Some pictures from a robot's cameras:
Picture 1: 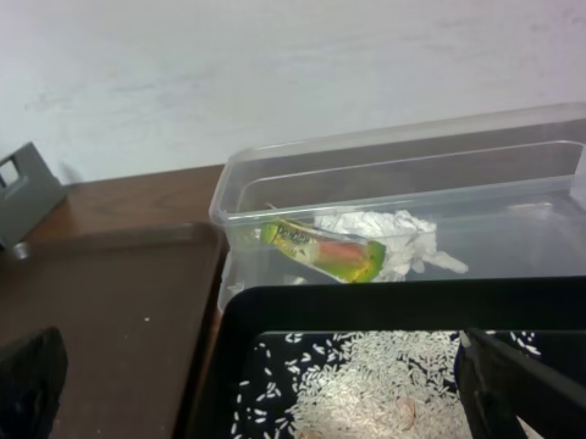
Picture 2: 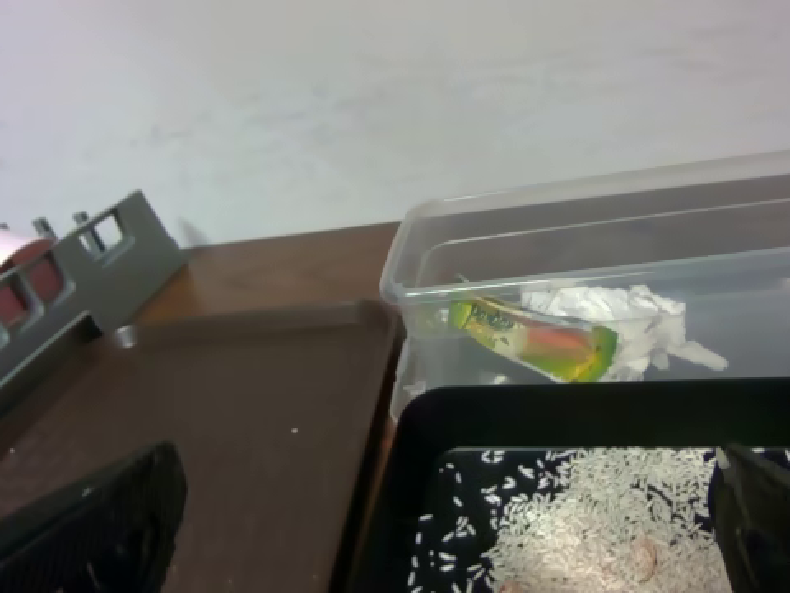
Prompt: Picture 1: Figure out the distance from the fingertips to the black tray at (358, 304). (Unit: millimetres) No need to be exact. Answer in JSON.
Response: {"estimate_mm": 216}

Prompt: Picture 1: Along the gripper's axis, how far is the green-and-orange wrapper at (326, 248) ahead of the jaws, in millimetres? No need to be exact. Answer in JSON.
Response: {"estimate_mm": 201}

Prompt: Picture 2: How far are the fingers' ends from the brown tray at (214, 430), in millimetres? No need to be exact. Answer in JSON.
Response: {"estimate_mm": 321}

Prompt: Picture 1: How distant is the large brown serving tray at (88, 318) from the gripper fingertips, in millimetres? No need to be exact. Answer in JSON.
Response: {"estimate_mm": 322}

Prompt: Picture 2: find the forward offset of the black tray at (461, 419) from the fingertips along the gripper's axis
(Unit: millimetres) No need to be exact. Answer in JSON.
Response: {"estimate_mm": 181}

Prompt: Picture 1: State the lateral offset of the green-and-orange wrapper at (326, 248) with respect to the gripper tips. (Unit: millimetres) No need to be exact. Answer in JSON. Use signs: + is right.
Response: {"right_mm": 54}

